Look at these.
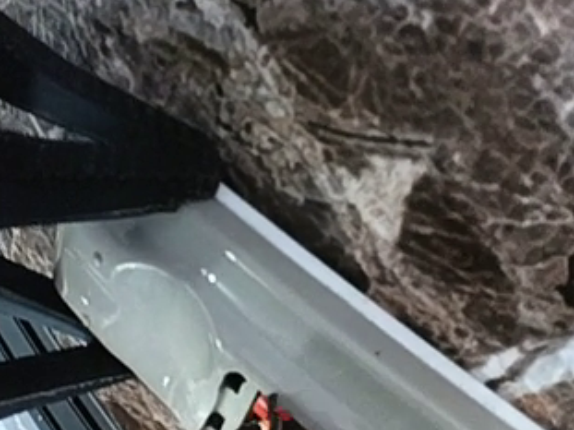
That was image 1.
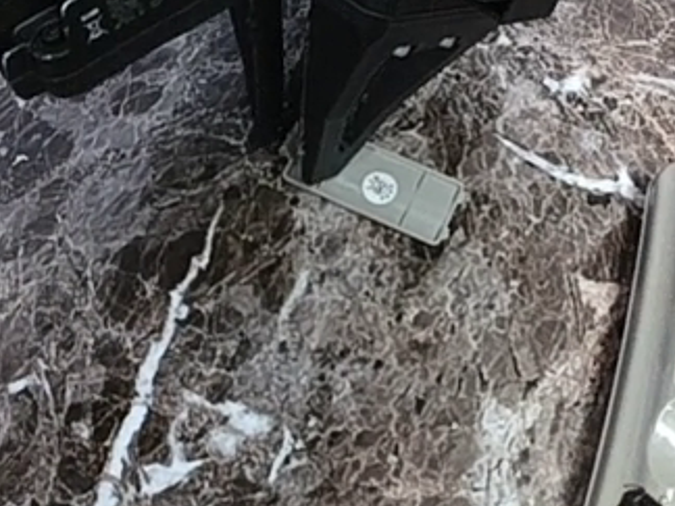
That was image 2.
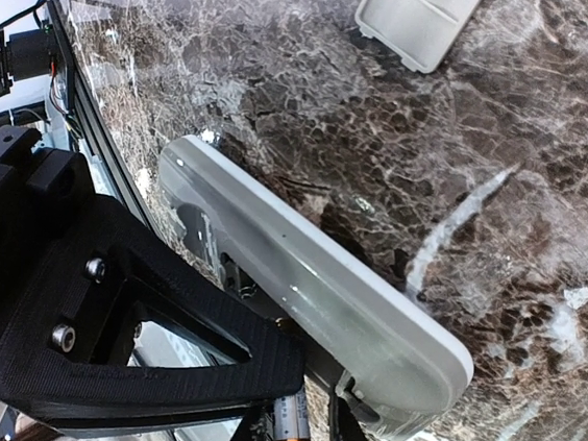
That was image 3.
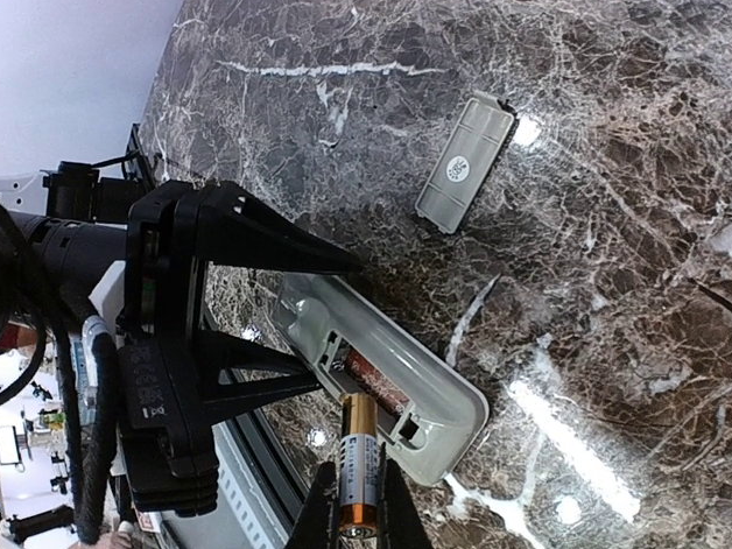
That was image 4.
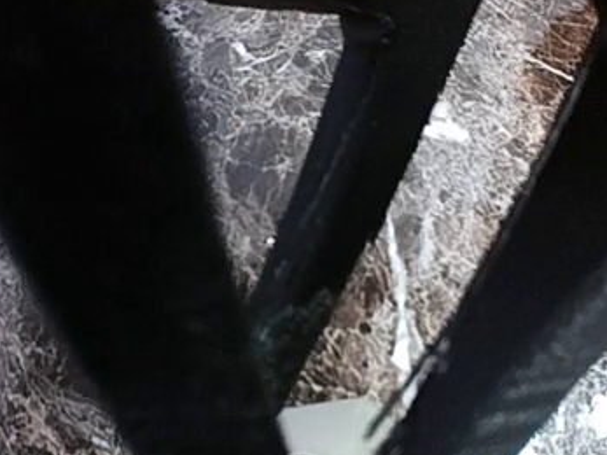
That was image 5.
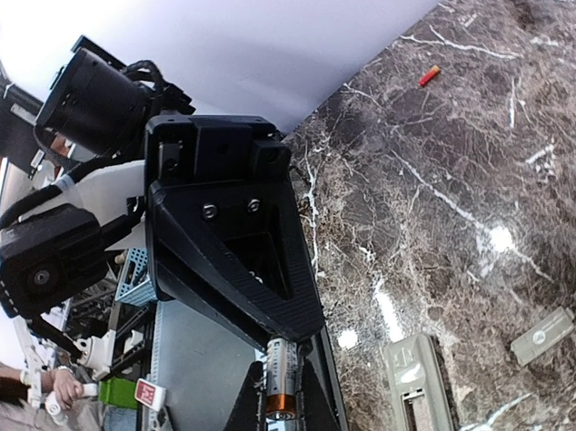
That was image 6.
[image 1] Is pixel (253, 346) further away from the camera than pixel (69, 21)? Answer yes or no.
No
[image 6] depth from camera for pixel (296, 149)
Its depth is about 615 mm.
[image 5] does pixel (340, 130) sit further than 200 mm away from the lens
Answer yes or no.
No
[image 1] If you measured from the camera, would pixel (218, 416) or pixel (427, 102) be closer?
Pixel (427, 102), by the look of it.
